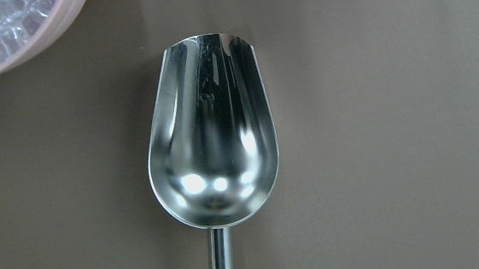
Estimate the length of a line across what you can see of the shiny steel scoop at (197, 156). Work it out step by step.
Physical size ≈ 9.9 cm
Edges: (148, 153), (278, 161)
Apparent size = √((278 - 148)² + (161 - 153)²) = 130 px
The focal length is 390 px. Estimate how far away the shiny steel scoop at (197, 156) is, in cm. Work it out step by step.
Depth = focal length · physical size / apparent size = 390 · 9.9 / 130 = 29.7 cm
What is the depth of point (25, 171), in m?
0.337
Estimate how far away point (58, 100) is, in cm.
33.3
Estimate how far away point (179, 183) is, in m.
0.297
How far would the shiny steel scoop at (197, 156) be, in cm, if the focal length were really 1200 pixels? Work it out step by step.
Depth = focal length · physical size / apparent size = 1200 · 9.9 / 130 = 91.4 cm
